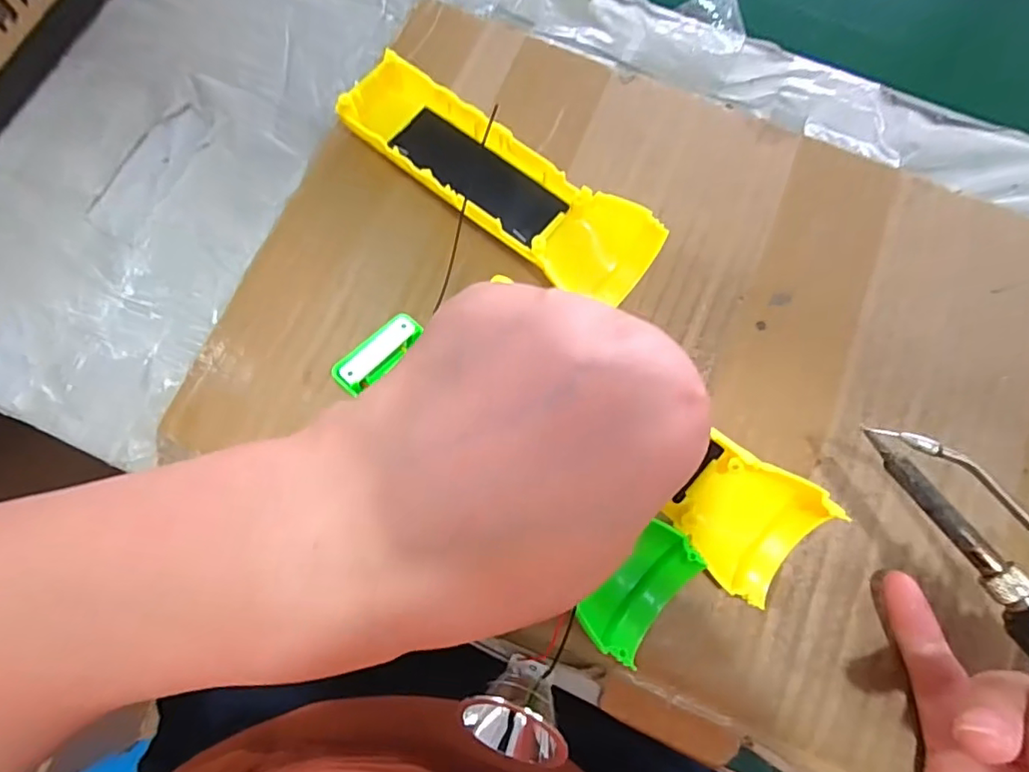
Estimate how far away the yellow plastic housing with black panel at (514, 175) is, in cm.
26.3
